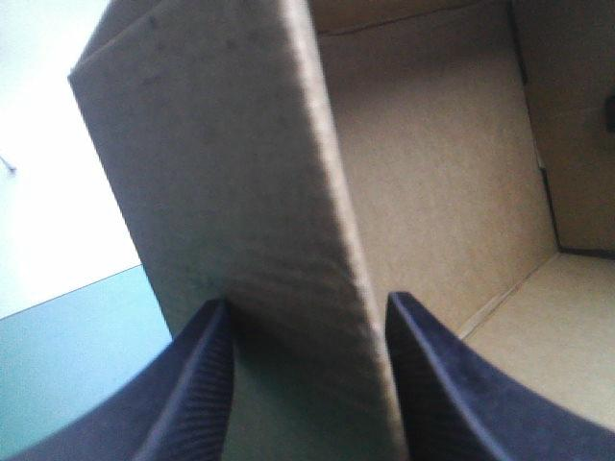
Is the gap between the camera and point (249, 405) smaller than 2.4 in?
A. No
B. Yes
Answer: A
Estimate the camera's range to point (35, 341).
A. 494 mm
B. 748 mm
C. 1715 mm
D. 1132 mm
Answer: A
